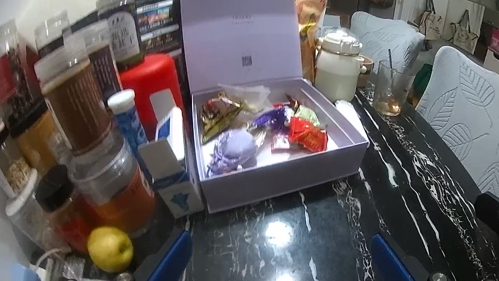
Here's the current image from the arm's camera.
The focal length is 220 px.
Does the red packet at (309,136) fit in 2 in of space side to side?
Yes

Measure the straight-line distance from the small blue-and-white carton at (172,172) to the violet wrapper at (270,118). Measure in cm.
I get 18.9 cm.

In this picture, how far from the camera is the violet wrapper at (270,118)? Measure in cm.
Approximately 34.8 cm.

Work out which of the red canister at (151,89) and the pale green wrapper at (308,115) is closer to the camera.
The red canister, by the look of it.

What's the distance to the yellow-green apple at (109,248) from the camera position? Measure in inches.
It's roughly 6.6 in from the lens.

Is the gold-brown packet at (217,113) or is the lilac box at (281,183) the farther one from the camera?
The gold-brown packet, I'd say.

